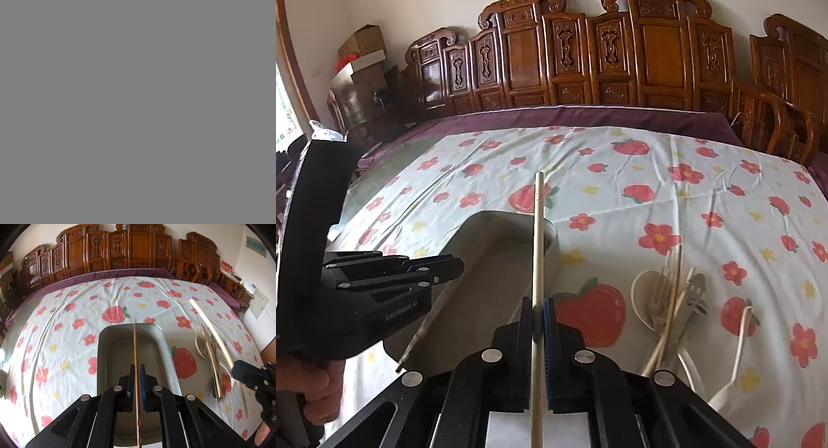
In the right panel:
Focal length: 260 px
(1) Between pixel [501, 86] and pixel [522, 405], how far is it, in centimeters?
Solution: 149 centimeters
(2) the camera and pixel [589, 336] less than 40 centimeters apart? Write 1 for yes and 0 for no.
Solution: 1
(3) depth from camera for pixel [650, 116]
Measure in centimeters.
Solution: 92 centimeters
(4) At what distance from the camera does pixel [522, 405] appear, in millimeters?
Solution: 62 millimeters
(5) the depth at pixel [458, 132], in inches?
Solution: 44 inches
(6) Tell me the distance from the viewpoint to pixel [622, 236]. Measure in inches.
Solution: 13 inches
